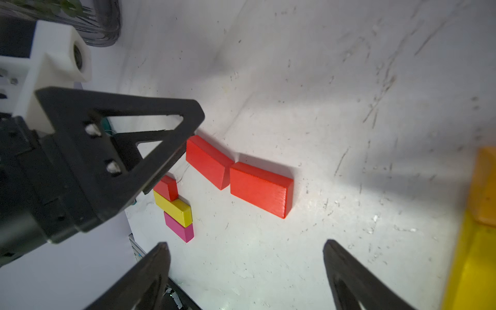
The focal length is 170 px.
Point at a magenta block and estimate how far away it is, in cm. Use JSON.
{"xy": [185, 233], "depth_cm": 26.9}
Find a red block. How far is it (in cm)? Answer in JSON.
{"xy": [262, 187], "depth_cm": 14.6}
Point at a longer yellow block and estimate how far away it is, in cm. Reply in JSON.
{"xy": [176, 208], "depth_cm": 26.4}
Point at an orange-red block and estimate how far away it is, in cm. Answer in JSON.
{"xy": [166, 187], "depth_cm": 26.7}
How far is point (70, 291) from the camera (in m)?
0.53
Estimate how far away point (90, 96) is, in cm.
9.1
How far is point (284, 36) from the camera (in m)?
0.12
